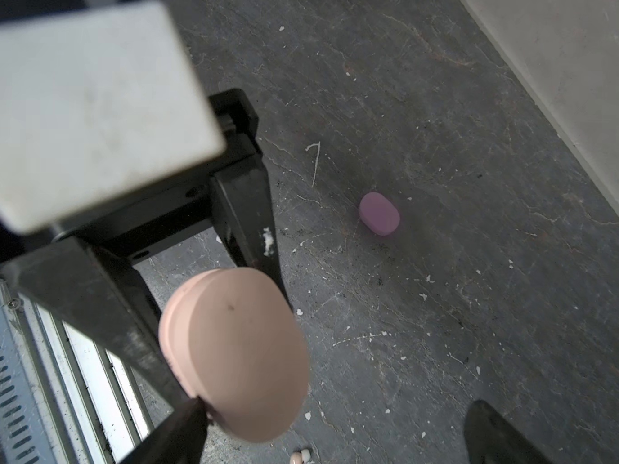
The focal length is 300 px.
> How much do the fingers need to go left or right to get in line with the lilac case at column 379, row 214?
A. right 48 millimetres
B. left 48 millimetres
A
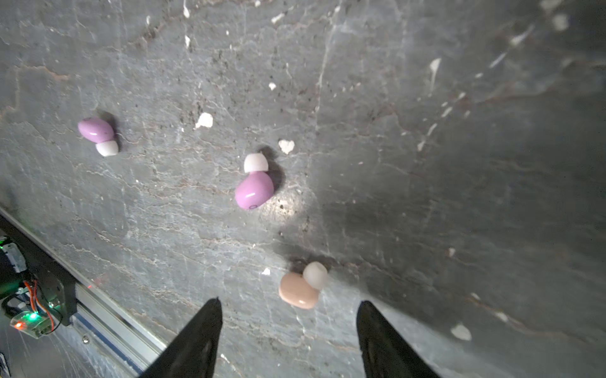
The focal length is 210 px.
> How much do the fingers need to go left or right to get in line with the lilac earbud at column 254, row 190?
left 19 millimetres
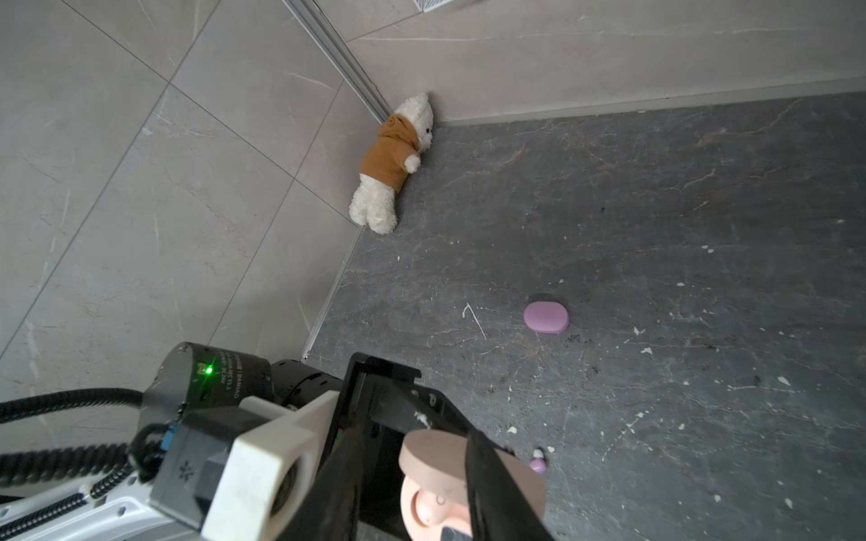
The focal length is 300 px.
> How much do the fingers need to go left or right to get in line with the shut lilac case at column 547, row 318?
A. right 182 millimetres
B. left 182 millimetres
A
